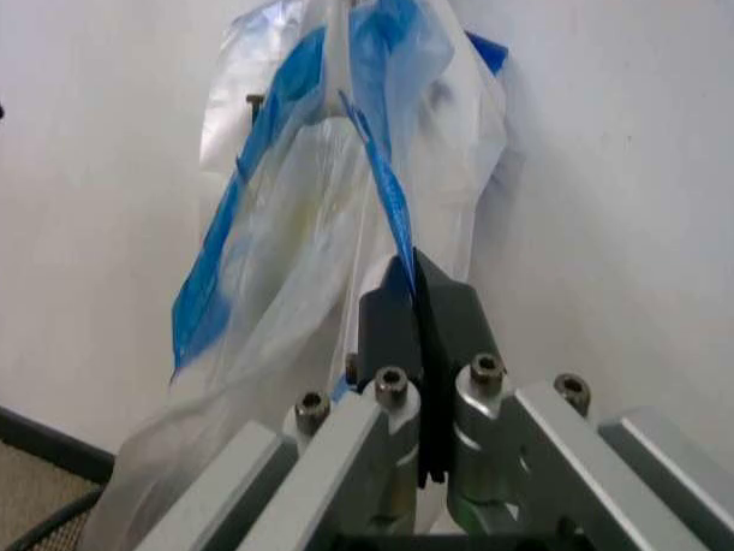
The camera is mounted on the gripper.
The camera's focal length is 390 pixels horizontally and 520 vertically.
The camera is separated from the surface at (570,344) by 40 cm.
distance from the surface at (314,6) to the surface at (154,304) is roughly 37 cm
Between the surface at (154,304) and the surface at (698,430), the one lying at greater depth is the surface at (154,304).
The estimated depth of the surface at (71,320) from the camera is 60 cm.
